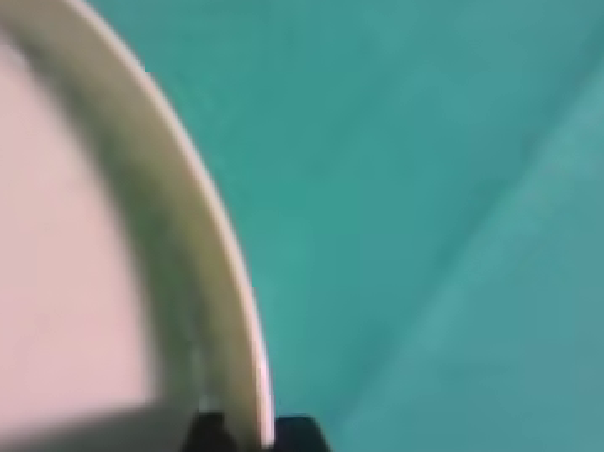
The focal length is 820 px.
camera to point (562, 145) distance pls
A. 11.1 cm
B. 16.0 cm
B
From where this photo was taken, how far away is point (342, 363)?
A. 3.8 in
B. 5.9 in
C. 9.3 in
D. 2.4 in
B
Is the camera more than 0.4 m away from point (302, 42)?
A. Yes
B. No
B
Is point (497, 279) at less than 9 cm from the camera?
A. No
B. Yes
A
